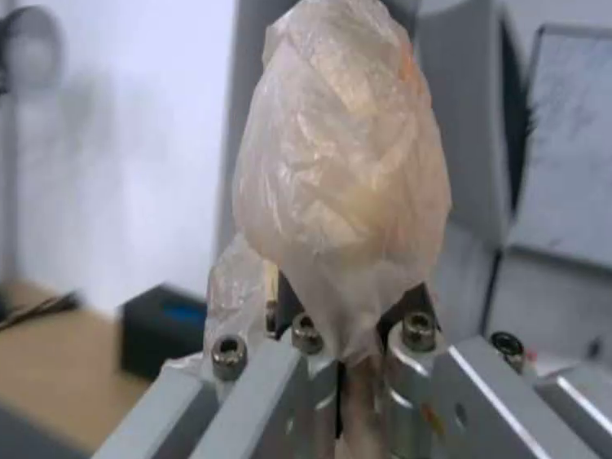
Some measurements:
Distance from the spot at x=58, y=119 to the spot at x=588, y=145 in meters? Digits only. Answer: 2.6
Given the spot at x=512, y=261 and the spot at x=72, y=370, return the one farther from the camera. Answer: spot at x=512, y=261
Distance of the spot at x=158, y=231 from the lens in meters? Digits only. Answer: 0.8
What's the depth of the spot at x=538, y=146 in this frame in meters? Digits only. Answer: 2.4
Pick the farther one: the spot at x=482, y=221 or the spot at x=58, y=119. Answer: spot at x=482, y=221
How far from the spot at x=158, y=231 is the spot at x=512, y=261 in meters? Digits only. Answer: 2.5
Give the 3D distance separating the spot at x=482, y=221 and the spot at x=538, y=146. (Unit: meters) Digits only. Answer: 1.1
